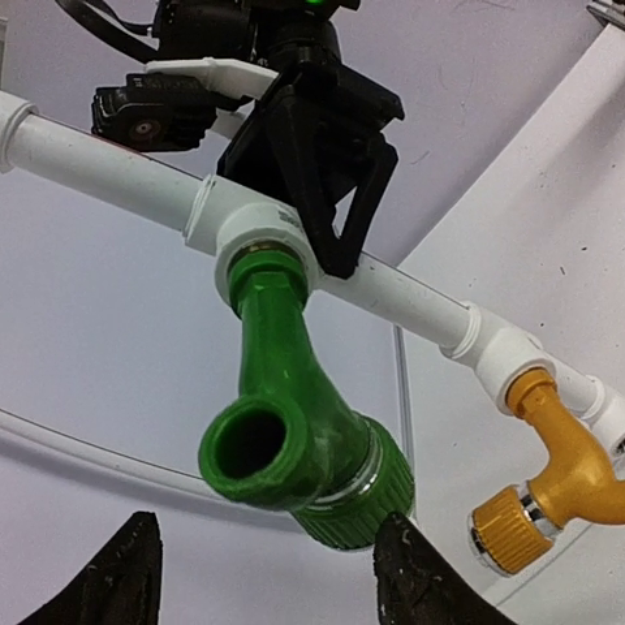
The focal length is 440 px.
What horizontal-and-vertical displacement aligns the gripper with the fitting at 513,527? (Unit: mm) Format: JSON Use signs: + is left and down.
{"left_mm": -100, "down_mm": 62}
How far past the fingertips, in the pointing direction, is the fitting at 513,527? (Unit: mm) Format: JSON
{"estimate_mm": 34}
